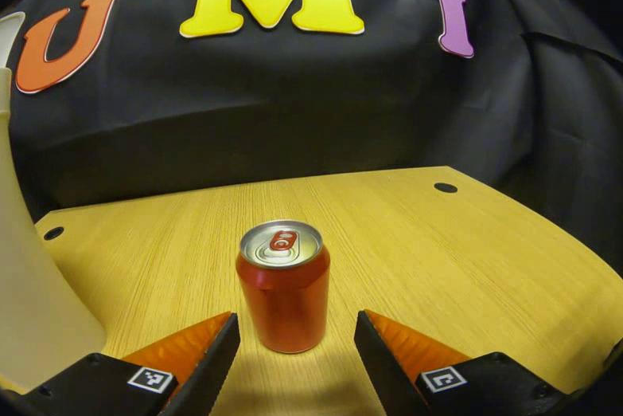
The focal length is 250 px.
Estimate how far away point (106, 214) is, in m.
0.41
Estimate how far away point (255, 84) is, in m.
0.38
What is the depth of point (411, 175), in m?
0.52
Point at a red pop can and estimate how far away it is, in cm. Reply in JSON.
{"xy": [285, 255], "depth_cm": 15.2}
